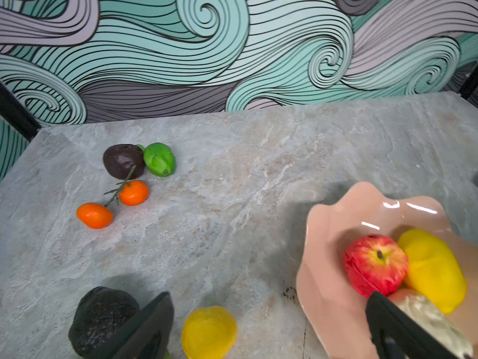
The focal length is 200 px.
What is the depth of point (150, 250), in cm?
29.8
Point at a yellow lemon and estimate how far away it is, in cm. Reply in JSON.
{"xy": [210, 327], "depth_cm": 20.1}
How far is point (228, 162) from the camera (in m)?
0.410
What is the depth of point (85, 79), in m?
0.435
